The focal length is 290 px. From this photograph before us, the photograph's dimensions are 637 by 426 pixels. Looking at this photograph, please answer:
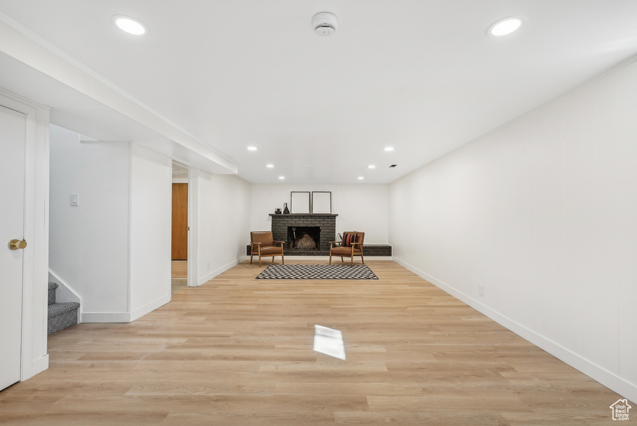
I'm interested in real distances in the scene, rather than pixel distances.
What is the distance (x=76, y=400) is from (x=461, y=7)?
3.23 metres

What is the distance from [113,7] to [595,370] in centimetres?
380

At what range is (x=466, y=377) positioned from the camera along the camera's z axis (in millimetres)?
2160

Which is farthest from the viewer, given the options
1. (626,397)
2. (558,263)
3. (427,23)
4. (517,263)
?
(517,263)

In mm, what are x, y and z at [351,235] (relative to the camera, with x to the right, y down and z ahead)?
(863, 588, 7523)

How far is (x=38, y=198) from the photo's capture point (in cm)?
228

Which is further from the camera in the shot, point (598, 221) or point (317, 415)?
point (598, 221)

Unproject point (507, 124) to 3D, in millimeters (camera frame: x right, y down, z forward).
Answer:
(2060, -967, 3168)

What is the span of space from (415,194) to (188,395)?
18.1ft

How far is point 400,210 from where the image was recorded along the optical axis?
747cm

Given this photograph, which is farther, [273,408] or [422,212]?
[422,212]

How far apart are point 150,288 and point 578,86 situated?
4904 millimetres

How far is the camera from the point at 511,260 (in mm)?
3084

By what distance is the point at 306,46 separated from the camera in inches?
69.6

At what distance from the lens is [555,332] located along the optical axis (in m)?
2.51

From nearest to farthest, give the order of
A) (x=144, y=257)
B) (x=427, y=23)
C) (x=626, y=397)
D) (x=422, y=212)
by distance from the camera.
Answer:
1. (x=427, y=23)
2. (x=626, y=397)
3. (x=144, y=257)
4. (x=422, y=212)

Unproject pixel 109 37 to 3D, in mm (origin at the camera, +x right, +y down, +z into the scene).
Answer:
(-1208, -1010, 1675)

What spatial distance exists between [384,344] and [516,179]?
2158mm

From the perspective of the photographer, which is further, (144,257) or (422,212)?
(422,212)

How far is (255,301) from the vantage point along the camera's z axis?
420cm

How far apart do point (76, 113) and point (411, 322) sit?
152 inches

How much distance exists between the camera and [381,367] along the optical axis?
232 cm

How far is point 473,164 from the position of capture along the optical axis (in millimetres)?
3865
